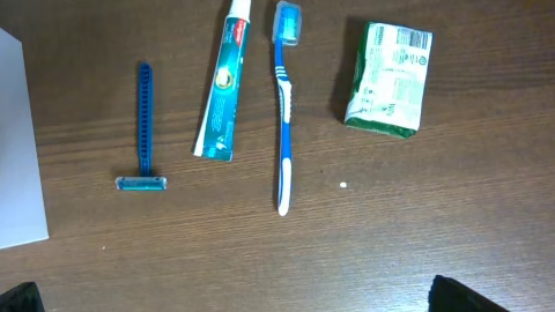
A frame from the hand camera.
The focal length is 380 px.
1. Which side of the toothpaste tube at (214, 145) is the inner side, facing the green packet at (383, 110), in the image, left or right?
right
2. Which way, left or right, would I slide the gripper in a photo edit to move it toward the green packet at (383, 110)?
right
